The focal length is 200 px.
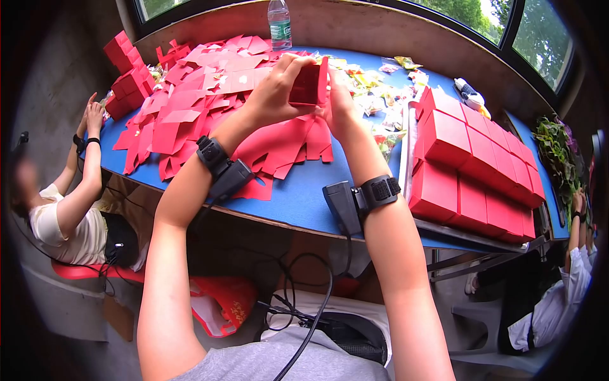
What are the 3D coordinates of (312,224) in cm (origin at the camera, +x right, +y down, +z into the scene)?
(0.7, 6.2, 27.4)

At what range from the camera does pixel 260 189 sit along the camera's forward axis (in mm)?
300

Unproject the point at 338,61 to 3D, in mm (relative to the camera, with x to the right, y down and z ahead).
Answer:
(86, -329, 467)

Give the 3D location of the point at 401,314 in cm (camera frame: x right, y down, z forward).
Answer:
(11.1, 15.7, 17.1)

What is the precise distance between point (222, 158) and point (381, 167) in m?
0.221

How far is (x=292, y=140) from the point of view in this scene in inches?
12.83

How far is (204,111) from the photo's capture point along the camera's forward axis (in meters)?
0.331

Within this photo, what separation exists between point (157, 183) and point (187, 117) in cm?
14.5

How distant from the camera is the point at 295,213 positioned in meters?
0.281

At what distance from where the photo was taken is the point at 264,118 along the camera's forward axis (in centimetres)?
26.8

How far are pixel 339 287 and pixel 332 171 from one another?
40.9 centimetres

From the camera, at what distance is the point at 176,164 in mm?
309

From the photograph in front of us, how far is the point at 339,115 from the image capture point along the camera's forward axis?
26.2 cm

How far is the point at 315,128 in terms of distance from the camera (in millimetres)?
351

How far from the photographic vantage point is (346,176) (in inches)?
12.37

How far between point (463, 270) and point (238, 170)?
1424 mm

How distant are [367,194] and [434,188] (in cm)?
10.6

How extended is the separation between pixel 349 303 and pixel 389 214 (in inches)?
15.03
